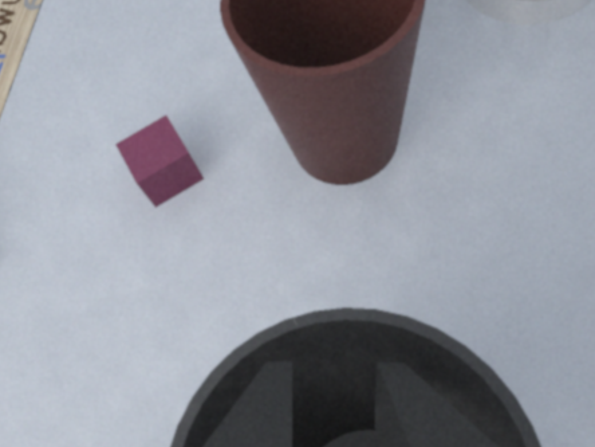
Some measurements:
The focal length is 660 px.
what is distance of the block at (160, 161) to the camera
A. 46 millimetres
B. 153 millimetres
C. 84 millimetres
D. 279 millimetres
D

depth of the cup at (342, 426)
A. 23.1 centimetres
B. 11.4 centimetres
A

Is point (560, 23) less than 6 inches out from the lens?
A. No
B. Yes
A

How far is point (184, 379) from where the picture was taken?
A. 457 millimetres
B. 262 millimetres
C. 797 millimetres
B

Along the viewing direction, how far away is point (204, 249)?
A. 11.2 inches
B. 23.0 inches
A

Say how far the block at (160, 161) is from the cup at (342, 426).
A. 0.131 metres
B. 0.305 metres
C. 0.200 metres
A

